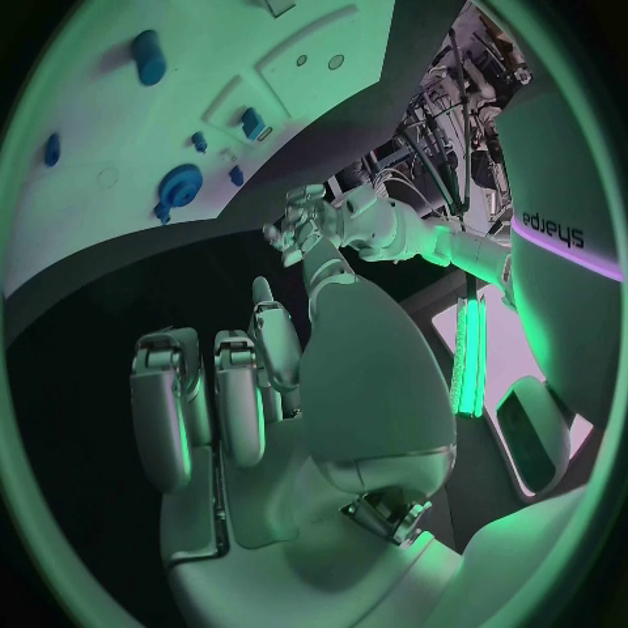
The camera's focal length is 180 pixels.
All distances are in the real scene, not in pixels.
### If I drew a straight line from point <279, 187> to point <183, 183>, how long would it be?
approx. 31.8 cm

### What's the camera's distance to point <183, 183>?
approx. 16.2 cm

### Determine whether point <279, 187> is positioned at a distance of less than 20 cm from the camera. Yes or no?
no

